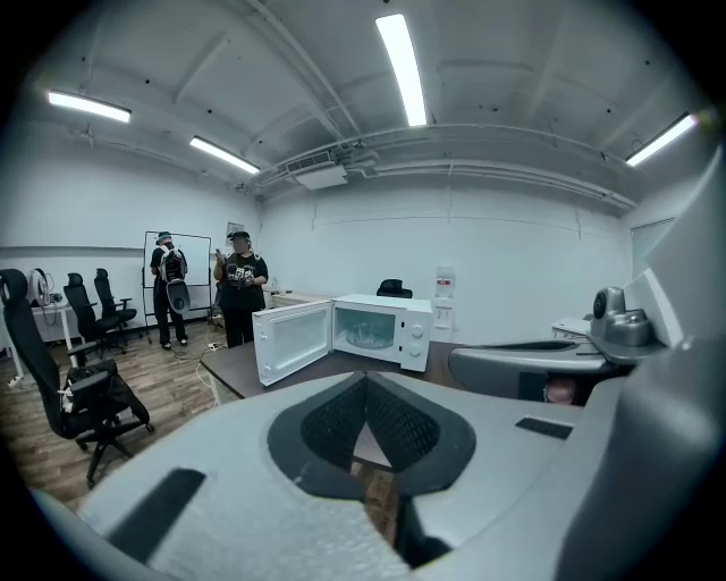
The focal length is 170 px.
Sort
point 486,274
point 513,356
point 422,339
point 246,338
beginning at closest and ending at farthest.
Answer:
point 513,356, point 422,339, point 246,338, point 486,274

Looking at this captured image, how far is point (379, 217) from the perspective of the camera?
2932mm

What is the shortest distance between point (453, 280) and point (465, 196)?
1435 mm

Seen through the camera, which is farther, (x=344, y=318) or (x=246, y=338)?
(x=246, y=338)

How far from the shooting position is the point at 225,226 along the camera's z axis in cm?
312.1

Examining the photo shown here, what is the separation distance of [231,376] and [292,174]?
338.8 centimetres

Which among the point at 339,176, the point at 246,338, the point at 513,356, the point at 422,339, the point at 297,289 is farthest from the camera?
the point at 297,289

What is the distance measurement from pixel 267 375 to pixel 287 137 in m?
3.550

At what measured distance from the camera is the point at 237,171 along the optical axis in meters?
2.743

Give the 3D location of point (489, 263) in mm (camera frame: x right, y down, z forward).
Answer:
(1952, -391, 2318)

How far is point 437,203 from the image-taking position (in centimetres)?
257.2

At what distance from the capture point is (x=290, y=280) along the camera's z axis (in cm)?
364.3

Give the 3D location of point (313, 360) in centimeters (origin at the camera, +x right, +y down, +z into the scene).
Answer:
(-21.3, 30.3, 68.0)

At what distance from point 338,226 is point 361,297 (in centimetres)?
271.3

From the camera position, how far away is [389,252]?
9.456 ft

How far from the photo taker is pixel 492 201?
2242 mm

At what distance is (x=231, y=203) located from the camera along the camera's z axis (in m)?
3.166

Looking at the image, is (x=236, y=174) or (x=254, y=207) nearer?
(x=236, y=174)

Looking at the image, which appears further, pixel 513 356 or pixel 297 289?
pixel 297 289

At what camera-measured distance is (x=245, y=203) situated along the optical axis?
11.490 ft

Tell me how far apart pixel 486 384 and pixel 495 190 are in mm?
3437

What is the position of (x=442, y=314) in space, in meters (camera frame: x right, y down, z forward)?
(1.190, 0.394, 2.444)

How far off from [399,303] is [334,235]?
284.6 centimetres
